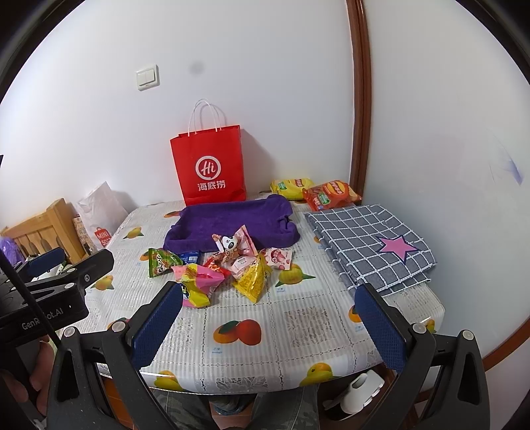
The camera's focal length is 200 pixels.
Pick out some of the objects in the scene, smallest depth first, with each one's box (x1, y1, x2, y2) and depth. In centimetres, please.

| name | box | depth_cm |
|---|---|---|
| pink yellow snack bag | [172, 263, 225, 308] | 34.5 |
| yellow snack packet | [232, 254, 272, 304] | 37.1 |
| green snack packet | [148, 248, 184, 278] | 42.2 |
| pink panda snack packet | [212, 225, 258, 279] | 43.4 |
| blue snack packet | [178, 251, 200, 264] | 46.7 |
| gray checkered cloth | [305, 205, 436, 296] | 48.6 |
| white plastic bag | [75, 182, 128, 250] | 60.1 |
| purple towel | [164, 194, 300, 254] | 60.8 |
| red paper bag | [171, 99, 246, 206] | 61.5 |
| orange chip bag | [303, 180, 361, 211] | 65.1 |
| yellow snack packet | [270, 178, 314, 200] | 71.2 |

